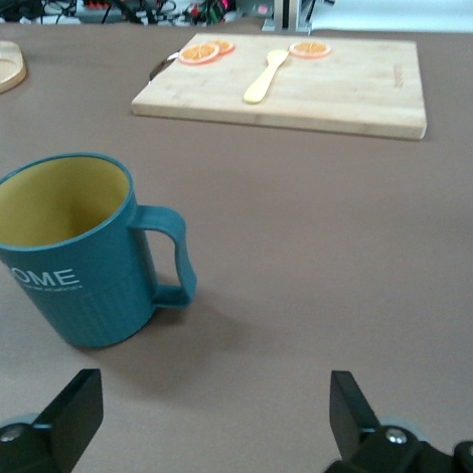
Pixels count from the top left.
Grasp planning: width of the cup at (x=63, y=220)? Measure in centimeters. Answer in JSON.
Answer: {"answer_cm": 7.8}
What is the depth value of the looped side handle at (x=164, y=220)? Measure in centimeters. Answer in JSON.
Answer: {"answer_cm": 21.2}
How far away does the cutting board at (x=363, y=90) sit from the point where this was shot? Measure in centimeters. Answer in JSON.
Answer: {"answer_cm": 45.3}
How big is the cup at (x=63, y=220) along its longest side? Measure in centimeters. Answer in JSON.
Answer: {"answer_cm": 12.0}
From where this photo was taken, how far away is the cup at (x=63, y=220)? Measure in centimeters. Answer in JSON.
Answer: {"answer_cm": 26.0}
